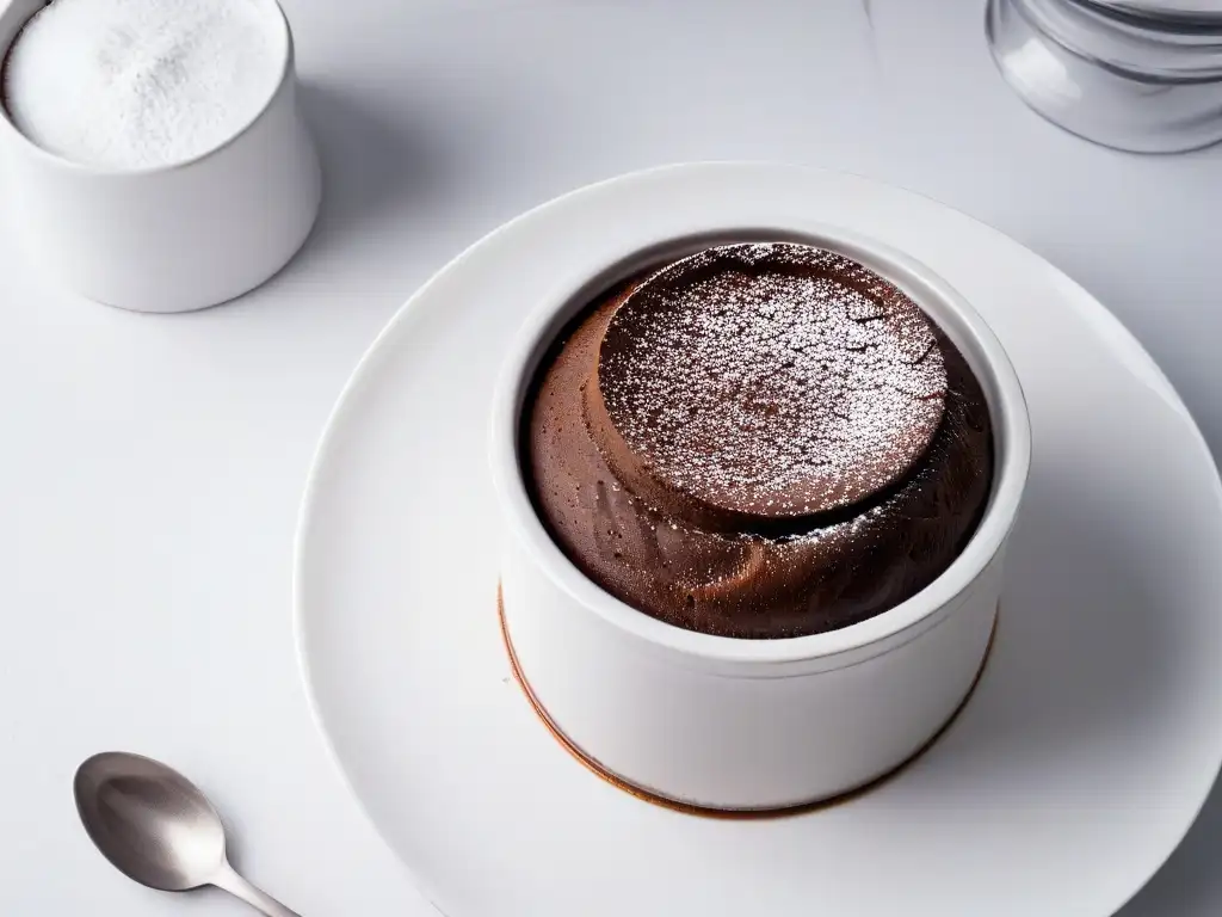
[request] Taking depth into account, what's the distance between the white ramekin at pixel (750, 684) and the cracked soufflé top at pixel (757, 444)?
[reply] 4.1cm
[request] the white ramekin at pixel (750, 684), width
[reply] Around 9.1cm across.
[request] How far away does the white ramekin at pixel (750, 684) sit from the point where this was shot?
[reply] The camera is 36.1cm from the white ramekin at pixel (750, 684).
[request] In this image, is the cracked soufflé top narrower than 4cm?
[reply] No.
[request] What gripper opening do I need for the spoon bowl at pixel (149, 820)?
[reply] 2.1cm
[request] The cracked soufflé top is how far from the camera?
[reply] About 37.5cm.
[request] Compute the depth of the spoon bowl at pixel (149, 820) in camera coordinates.
[reply] It's roughly 42.6cm from the lens.
